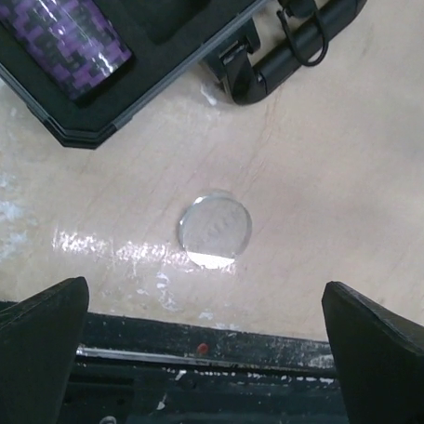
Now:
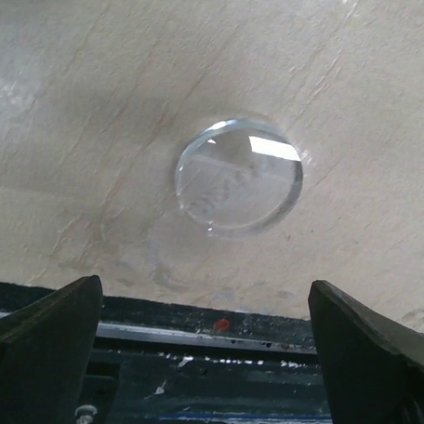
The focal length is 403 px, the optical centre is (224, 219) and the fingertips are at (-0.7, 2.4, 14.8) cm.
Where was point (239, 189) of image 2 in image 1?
[216, 234]
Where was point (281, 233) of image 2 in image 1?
[241, 265]
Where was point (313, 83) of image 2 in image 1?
[252, 173]
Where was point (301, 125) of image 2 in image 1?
[248, 196]
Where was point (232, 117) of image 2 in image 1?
[212, 193]
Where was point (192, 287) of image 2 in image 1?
[187, 309]
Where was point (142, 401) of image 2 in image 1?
[148, 417]
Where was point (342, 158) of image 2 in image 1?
[272, 215]
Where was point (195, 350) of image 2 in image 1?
[187, 366]
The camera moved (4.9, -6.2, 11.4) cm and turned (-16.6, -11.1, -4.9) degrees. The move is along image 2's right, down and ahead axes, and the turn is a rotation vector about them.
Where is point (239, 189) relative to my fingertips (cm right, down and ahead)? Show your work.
Same point in image 1: (216, 234)
Lens distortion: small
Corrected for the turn = (216, 234) rotated by (16.6, 11.1, 4.9) degrees = (300, 117)
Parallax in y = 117 - 189 = -72 px
Pixels from centre = 117 - 219 = -102 px
Depth = (focal length · move down - pixels from centre · move ahead) / parallax = (403 · (-6.2) - (-102) · 11.4) / (-72) = (-2498.6 - (-1162.8)) / (-72) = -1335.8 / (-72) = 18.6 cm
Right of the camera = (x - centre x) · depth / focal length = (239 - 224) · 18.6 / 403 = 0.7 cm
Down from the camera = (y - centre y) · depth / focal length = (189 - 219) · 18.6 / 403 = -1.4 cm
From the fingertips = (right, down, depth) - fingertips = (0.7, -1.4, 18.6) - (-0.7, 2.4, 14.8) = (1.4, -3.8, 3.8) cm
If I closed now, would that point be between the fingertips? no
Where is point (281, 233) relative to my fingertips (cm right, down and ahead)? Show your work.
Same point in image 1: (241, 265)
Lens distortion: small
Corrected for the turn = (241, 265) rotated by (16.6, 11.1, 4.9) degrees = (323, 152)
Parallax in y = 152 - 233 = -81 px
Pixels from centre = 152 - 219 = -67 px
Depth = (focal length · move down - pixels from centre · move ahead) / parallax = (403 · (-6.2) - (-67) · 11.4) / (-81) = (-2498.6 - (-763.8)) / (-81) = -1734.8 / (-81) = 21.4 cm
Right of the camera = (x - centre x) · depth / focal length = (281 - 224) · 21.4 / 403 = 3.0 cm
Down from the camera = (y - centre y) · depth / focal length = (233 - 219) · 21.4 / 403 = 0.7 cm
From the fingertips = (right, down, depth) - fingertips = (3.0, 0.7, 21.4) - (-0.7, 2.4, 14.8) = (3.7, -1.7, 6.6) cm
If I closed now, would that point be between the fingertips? no
